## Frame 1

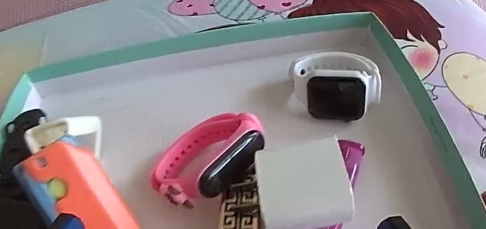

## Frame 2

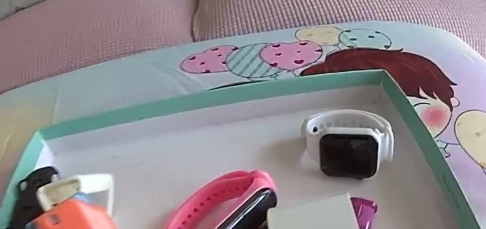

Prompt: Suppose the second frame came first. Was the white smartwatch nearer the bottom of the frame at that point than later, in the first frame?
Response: yes

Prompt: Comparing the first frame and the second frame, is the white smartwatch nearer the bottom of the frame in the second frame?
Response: yes

